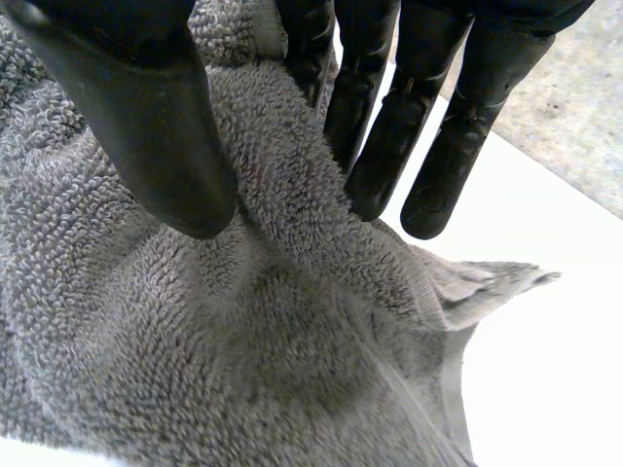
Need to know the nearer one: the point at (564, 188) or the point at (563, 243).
I'd say the point at (563, 243).
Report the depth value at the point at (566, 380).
Roughly 363 mm from the viewpoint.
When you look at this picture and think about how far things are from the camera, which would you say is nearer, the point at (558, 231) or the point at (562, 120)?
The point at (558, 231) is closer.
